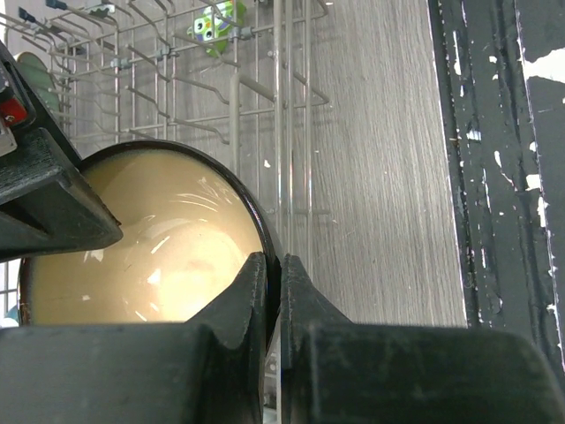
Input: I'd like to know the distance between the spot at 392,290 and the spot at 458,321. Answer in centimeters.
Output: 6.5 centimetres
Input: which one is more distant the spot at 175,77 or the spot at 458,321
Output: the spot at 175,77
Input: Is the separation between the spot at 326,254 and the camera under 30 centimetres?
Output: no
